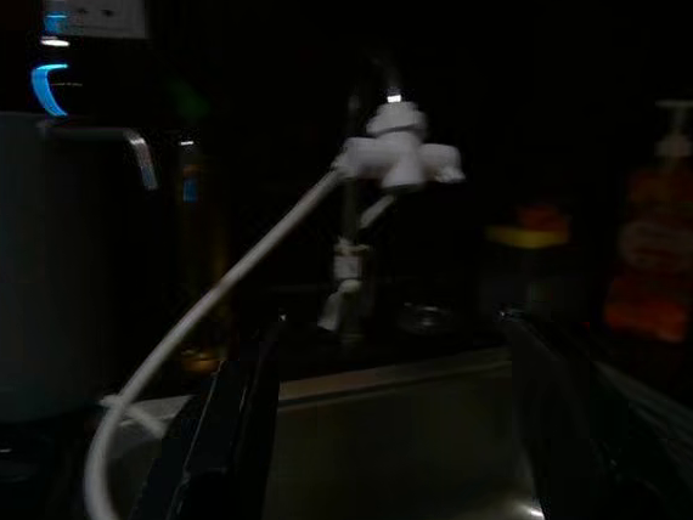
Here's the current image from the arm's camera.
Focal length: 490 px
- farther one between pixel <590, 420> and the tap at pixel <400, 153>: the tap at pixel <400, 153>
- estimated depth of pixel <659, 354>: 20.9 inches
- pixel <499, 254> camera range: 22.9 inches
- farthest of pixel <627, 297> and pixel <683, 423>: pixel <627, 297>
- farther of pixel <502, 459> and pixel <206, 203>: pixel <502, 459>
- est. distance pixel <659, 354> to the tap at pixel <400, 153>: 16.0 inches
